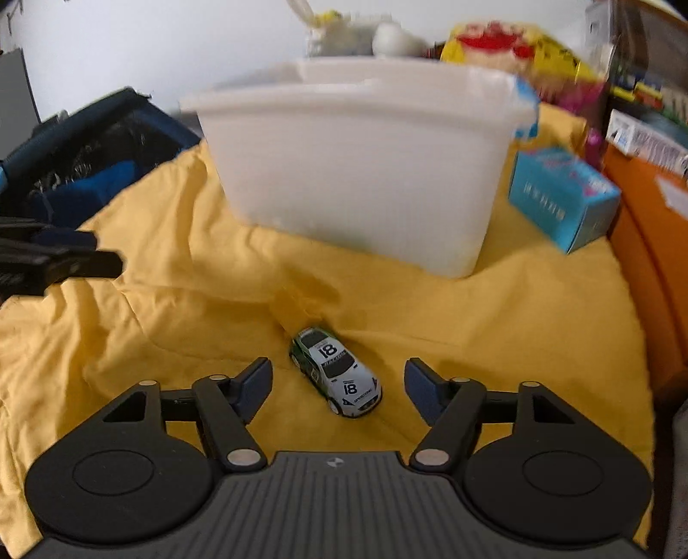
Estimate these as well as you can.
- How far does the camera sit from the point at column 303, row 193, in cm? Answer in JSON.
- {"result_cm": 24.5}
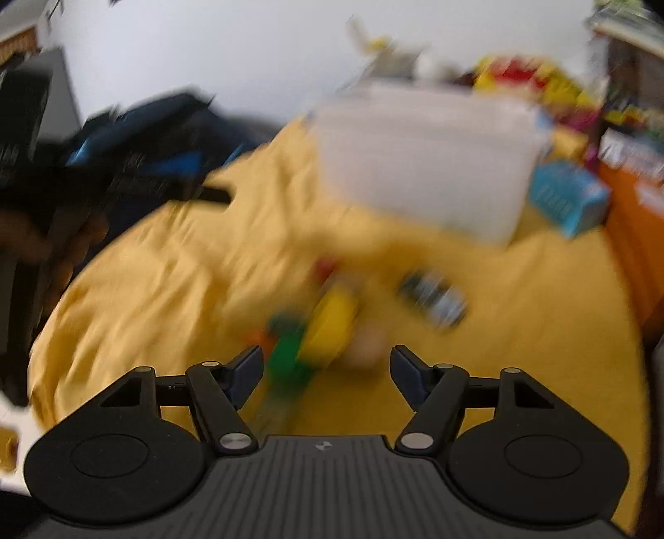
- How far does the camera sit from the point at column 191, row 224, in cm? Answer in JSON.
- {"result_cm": 40.3}
